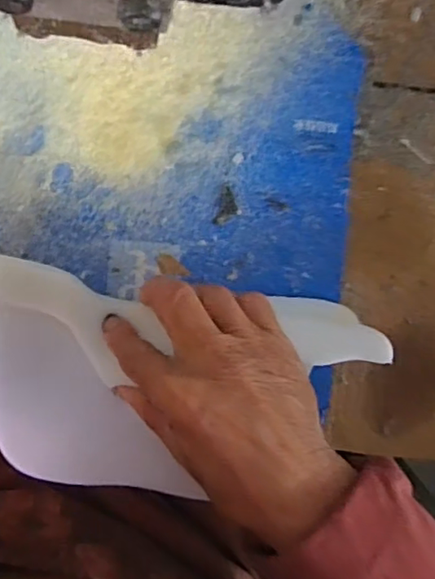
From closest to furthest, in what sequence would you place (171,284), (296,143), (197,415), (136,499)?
(197,415) < (171,284) < (296,143) < (136,499)

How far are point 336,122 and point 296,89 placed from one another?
0.112 feet

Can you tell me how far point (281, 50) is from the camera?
37.9cm

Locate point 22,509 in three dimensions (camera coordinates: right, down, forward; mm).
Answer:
(-162, 181, 446)

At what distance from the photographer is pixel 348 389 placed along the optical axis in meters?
0.407

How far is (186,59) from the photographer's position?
14.35 inches

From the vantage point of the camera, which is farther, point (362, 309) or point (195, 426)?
point (362, 309)

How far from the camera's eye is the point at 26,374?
0.346m

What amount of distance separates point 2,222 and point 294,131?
19.7 centimetres

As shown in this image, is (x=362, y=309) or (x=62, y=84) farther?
(x=362, y=309)

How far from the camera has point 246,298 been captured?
0.328 metres

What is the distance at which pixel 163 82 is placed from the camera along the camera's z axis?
0.362 metres

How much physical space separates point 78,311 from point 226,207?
117 millimetres

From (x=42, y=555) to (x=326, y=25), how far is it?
0.410 metres

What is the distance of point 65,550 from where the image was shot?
0.412 metres

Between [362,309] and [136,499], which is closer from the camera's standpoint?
[362,309]

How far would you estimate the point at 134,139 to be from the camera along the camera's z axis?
36.0 cm

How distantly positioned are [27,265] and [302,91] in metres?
0.207

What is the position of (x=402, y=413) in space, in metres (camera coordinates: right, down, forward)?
(0.118, 0.084, 0.417)

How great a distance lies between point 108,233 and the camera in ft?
1.199

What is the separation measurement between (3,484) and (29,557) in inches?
3.07

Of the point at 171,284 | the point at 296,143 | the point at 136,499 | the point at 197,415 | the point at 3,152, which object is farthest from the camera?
the point at 136,499

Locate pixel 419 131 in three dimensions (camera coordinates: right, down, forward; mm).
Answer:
(125, -102, 403)
